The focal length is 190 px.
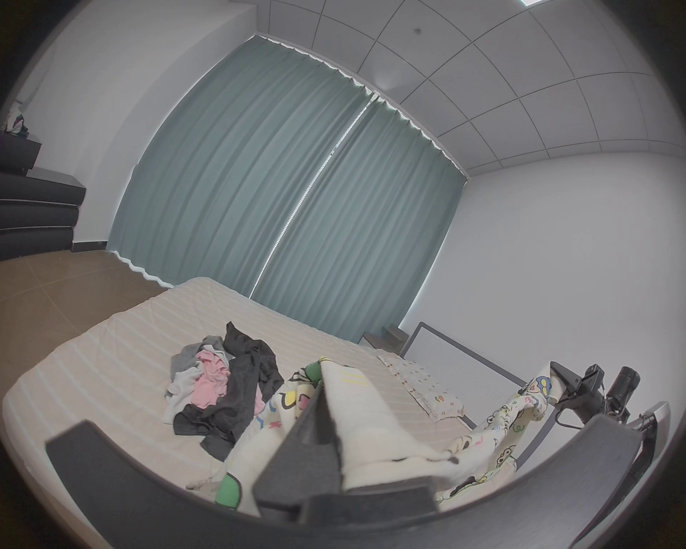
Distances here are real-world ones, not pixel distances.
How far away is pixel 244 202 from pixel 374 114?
1.660m

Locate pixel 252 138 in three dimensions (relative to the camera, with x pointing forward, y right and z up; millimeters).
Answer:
(1347, -809, 1228)

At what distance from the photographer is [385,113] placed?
164.9 centimetres

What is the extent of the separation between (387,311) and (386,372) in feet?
2.867

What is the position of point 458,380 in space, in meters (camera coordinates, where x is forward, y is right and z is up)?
(1.171, 0.911, -0.827)

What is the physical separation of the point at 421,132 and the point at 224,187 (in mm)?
2264

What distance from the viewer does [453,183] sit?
204.2cm

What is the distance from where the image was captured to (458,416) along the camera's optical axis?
37.93 inches

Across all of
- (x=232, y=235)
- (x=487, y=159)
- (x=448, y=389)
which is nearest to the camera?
(x=448, y=389)

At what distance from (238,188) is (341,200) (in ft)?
3.078

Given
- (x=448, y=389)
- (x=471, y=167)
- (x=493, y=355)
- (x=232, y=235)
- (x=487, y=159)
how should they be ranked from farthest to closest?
(x=471, y=167), (x=487, y=159), (x=232, y=235), (x=448, y=389), (x=493, y=355)

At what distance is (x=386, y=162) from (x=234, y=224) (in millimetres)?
1620

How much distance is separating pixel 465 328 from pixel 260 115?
2676 mm

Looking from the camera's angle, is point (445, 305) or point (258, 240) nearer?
point (258, 240)

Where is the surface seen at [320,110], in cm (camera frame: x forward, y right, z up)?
(145.7, -21.2, 162.6)

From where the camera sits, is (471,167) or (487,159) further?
(471,167)

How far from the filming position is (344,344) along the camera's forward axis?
1476 mm

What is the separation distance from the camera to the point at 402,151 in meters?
1.775

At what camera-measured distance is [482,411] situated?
0.871m

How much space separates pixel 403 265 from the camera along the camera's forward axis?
2007mm

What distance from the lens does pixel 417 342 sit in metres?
1.730

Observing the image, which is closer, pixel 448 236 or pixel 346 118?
pixel 346 118

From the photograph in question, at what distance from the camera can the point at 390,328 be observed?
6.849ft
